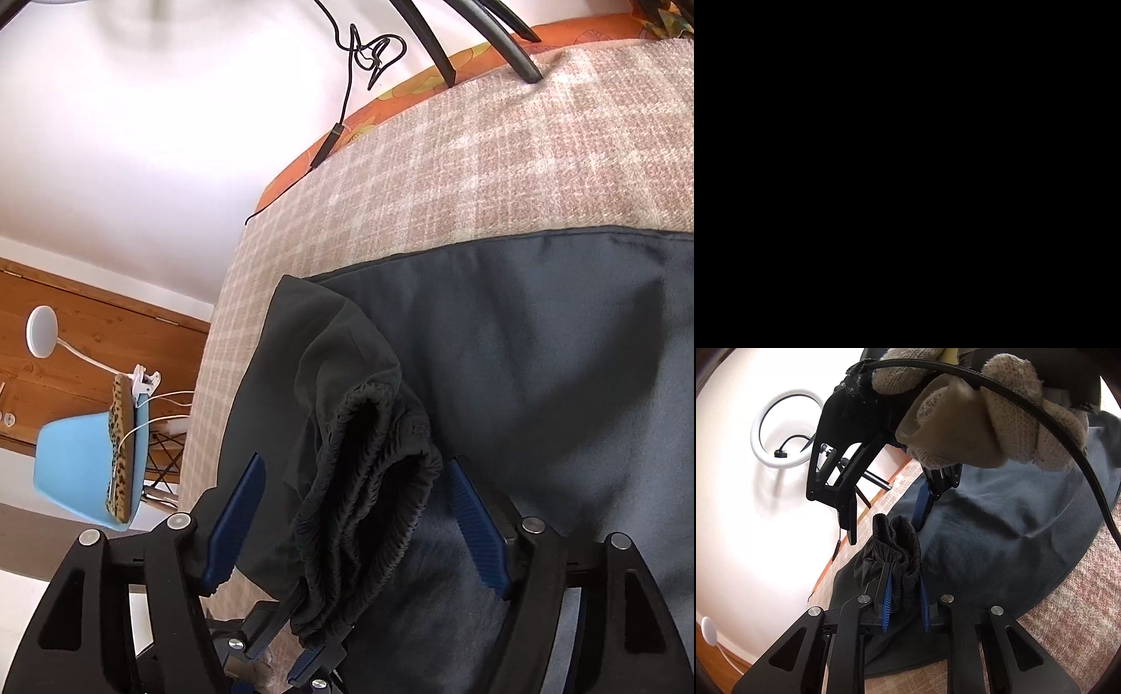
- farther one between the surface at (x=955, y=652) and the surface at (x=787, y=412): The surface at (x=787, y=412).
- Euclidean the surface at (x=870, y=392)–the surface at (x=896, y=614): 16.0 cm.
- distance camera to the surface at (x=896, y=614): 12.7 cm.
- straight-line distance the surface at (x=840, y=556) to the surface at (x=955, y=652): 42.7 cm.
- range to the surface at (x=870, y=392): 6.4 cm.
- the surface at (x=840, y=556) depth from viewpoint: 42.1 cm.
